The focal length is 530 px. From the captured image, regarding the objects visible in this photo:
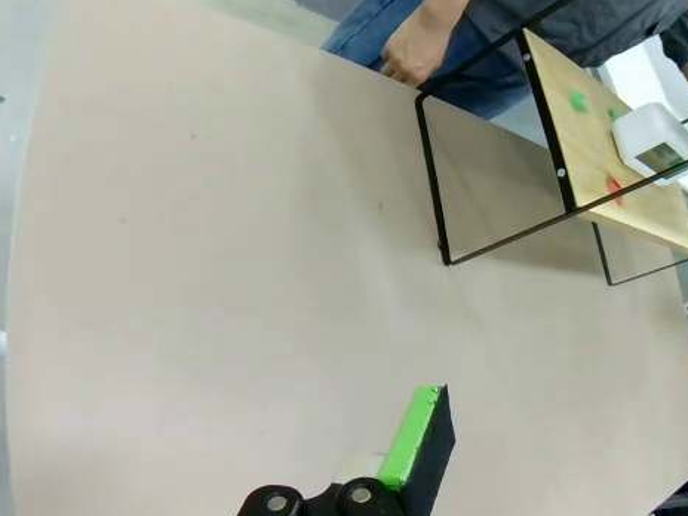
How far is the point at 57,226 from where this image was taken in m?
0.33

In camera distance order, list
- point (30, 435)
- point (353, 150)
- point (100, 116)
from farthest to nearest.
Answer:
1. point (353, 150)
2. point (100, 116)
3. point (30, 435)

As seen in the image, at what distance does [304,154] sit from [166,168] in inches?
5.95

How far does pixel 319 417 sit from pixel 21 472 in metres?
0.24

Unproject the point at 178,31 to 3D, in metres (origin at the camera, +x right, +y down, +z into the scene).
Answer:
(-0.159, -0.213, 0.462)

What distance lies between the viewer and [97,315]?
1.075 feet

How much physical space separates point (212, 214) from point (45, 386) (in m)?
0.20

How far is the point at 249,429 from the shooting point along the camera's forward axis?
1.252 ft

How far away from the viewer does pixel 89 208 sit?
1.149 feet

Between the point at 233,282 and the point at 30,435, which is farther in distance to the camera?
the point at 233,282

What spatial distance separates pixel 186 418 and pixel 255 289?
0.13 metres

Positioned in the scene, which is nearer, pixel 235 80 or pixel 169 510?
pixel 169 510

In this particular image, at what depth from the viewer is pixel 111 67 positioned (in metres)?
0.40

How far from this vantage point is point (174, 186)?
40.9 cm

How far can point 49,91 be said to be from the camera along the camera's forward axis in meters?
0.35

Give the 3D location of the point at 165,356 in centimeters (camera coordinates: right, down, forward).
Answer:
(-12.5, 6.8, 35.4)

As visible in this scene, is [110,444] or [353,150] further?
[353,150]

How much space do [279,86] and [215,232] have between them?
18.3 centimetres

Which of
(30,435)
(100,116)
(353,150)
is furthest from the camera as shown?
(353,150)

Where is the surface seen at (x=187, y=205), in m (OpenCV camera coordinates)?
(-0.125, -0.042, 0.414)

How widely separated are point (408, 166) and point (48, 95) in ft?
1.29

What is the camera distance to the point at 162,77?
431 mm

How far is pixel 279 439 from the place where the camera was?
1.294 ft
